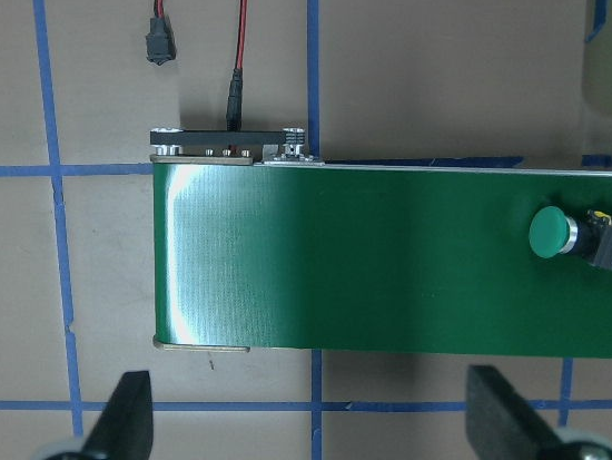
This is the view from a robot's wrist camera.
[request] Please check if the green-capped button's width goes beyond 0.06 m. (Y/N)
[reply] N
